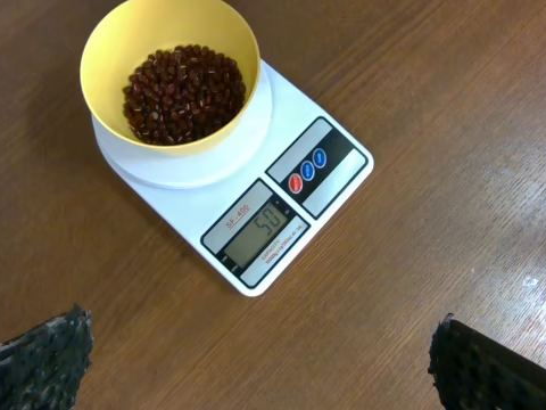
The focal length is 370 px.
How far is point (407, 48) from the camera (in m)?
0.34
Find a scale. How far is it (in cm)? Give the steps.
Position in the image: (247, 197)
Endpoints: (165, 218), (292, 84)
Apparent span = sqrt((292 - 165)^2 + (218 - 84)^2) = 185 px
True span ≈ 15.1 cm
Depth = focal length * true span / apparent span = 370 * 15.1 / 185 = 30.2 cm
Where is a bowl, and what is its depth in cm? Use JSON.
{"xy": [148, 26], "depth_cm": 27.4}
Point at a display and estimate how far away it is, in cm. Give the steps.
Position in the image: (267, 222)
Endpoints: (233, 259), (278, 210)
Apparent span = sqrt((278 - 233)^2 + (259 - 210)^2) = 67 px
True span ≈ 5.1 cm
Depth = focal length * true span / apparent span = 370 * 5.1 / 67 = 28.2 cm
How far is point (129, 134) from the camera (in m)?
0.27
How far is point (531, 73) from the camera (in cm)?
33.9
